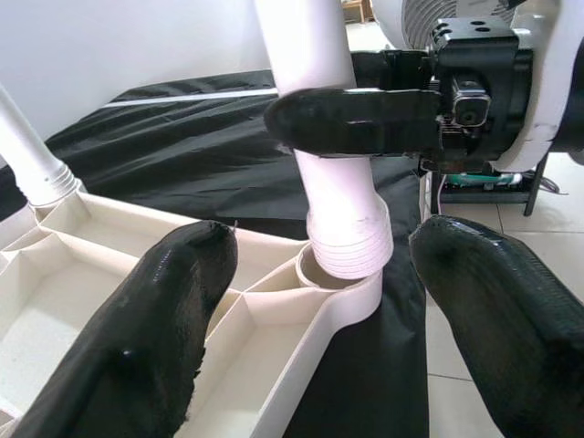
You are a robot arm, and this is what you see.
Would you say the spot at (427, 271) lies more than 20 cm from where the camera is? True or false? false
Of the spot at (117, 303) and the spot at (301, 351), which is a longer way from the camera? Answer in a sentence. My answer is the spot at (301, 351).
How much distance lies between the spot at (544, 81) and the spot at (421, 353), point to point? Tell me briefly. ~16.7 cm
